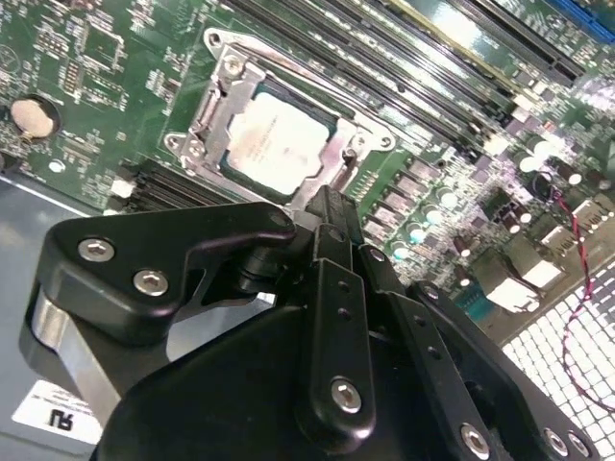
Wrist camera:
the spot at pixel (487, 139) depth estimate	17.6 cm
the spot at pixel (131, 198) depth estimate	20.7 cm
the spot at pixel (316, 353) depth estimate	6.8 cm
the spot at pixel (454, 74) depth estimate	17.5 cm
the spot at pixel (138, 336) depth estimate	6.8 cm
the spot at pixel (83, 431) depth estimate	14.2 cm
